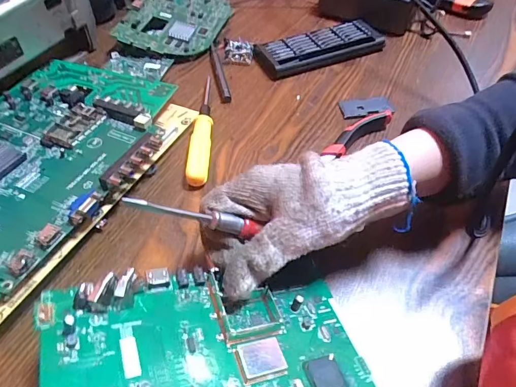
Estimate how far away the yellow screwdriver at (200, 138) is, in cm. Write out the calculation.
Opposite edges: (208, 76), (194, 187)
Physical size across the view ≈ 11.5 cm
Size in the image = sqrt((208 - 194)^2 + (187 - 76)^2) = 112 px
Focal length ≈ 400 px
Depth = focal length * physical size / size in the image = 400 * 11.5 / 112 = 41.1 cm
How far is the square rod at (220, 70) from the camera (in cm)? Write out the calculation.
Opposite edges: (212, 43), (227, 103)
Physical size across the view ≈ 7.4 cm
Size in the image = sqrt((227 - 212)^2 + (103 - 43)^2) = 62 px
Depth = focal length * physical size / size in the image = 400 * 7.4 / 62 = 47.7 cm
